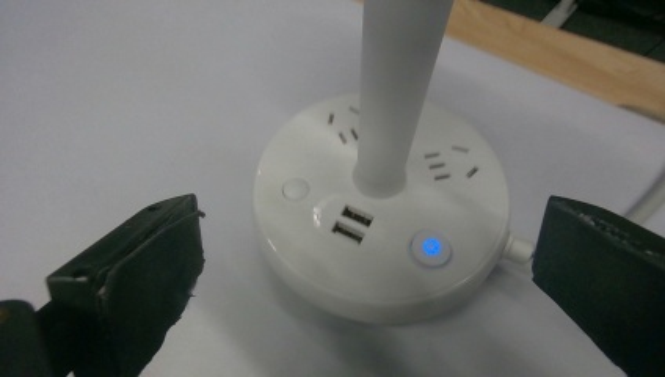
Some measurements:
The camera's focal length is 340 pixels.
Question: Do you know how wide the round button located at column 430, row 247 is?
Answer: About 1.5 centimeters

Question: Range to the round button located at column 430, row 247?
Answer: About 13.6 centimeters

